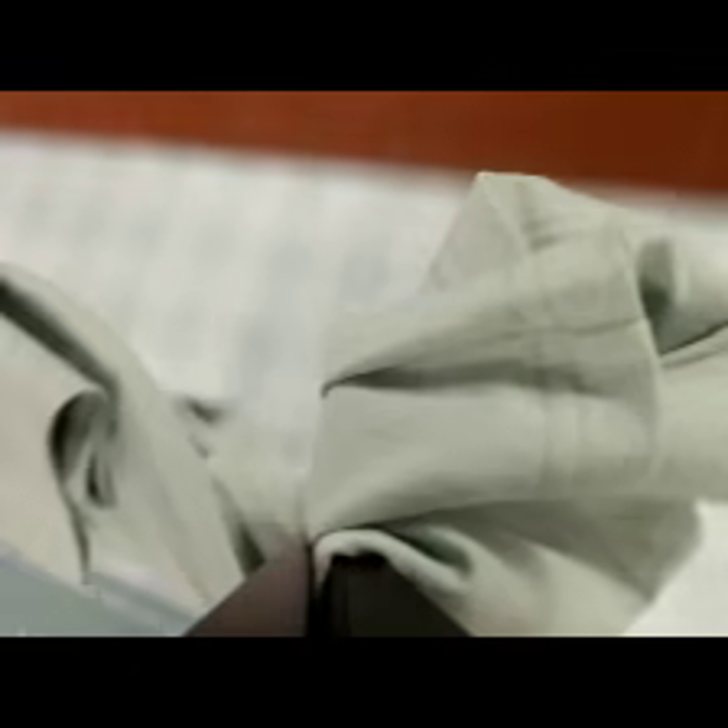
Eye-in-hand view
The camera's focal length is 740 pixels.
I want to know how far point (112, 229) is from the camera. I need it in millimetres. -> It's roughly 507 mm from the lens.
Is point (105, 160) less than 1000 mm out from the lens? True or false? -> True.
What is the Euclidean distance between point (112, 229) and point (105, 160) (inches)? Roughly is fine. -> Roughly 2 in.
